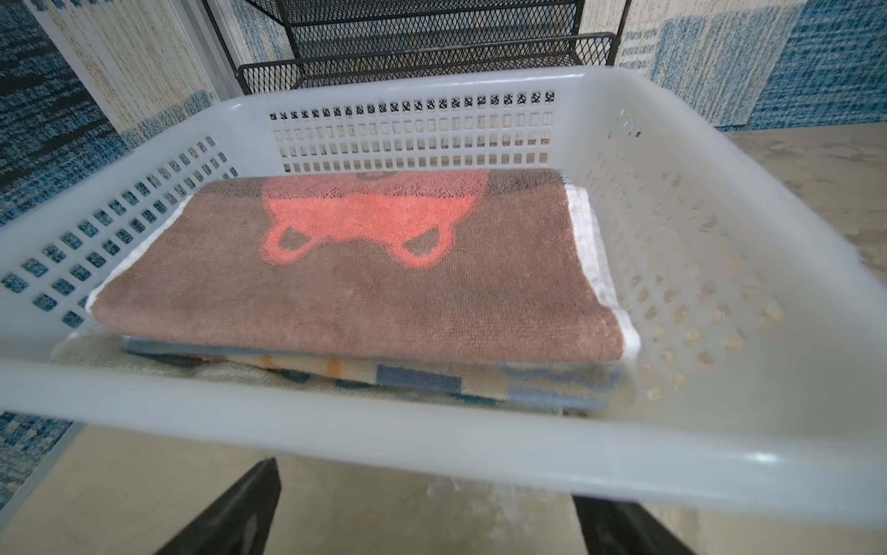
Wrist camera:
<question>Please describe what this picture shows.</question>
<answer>A white plastic basket holds a folded brown towel with a coral-coloured design on top of other folded patterned fabric, with a black mesh rack behind it and two dark gripper fingers in the foreground.</answer>
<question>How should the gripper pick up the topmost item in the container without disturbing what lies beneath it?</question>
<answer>It should pinch only the upper layers of the folded fabric at an edge and lift slowly straight upward.</answer>
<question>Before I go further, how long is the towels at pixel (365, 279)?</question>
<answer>about 26.7 centimeters</answer>
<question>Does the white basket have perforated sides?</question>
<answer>Yes, it does.</answer>
